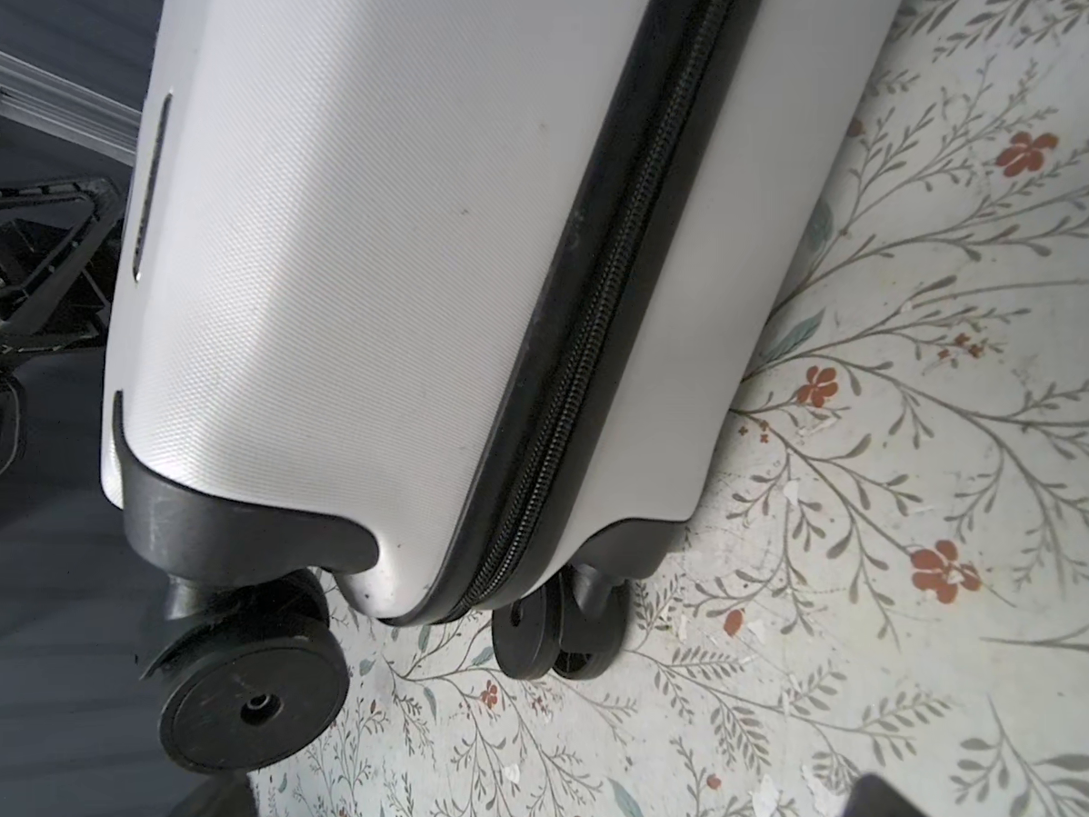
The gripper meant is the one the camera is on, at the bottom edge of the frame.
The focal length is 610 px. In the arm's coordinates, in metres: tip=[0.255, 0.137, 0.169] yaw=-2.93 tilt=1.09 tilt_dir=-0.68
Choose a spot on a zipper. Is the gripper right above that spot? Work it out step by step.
Zipper: pixel (604, 301)
Spot straight below the gripper: (927, 729)
Gap right in the picture ≈ -0.027 m
Gap up in the picture ≈ 0.112 m
Picture right, in the arm's axes = (cos(yaw), sin(yaw)) = (cos(-2.93), sin(-2.93)) = (-0.978, -0.210)
Picture up, in the arm's axes = (-sin(yaw), cos(yaw)) = (0.210, -0.978)
Move = gap right × picture right + gap up × picture up = -0.027 × (-0.978, -0.210) + 0.112 × (0.210, -0.978) = (0.050, -0.104) m
New position = tip + move = (0.255, 0.137) + (0.050, -0.104) = (0.305, 0.033) m
Length of the move = √(0.050² + (-0.104)²) = 0.115 m
Lined up (within 0.02 m)? 0.115 ≥ 0.02, so no
